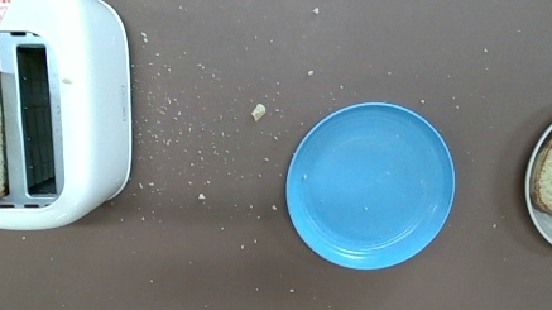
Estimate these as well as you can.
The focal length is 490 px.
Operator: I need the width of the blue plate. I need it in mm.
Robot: 197 mm
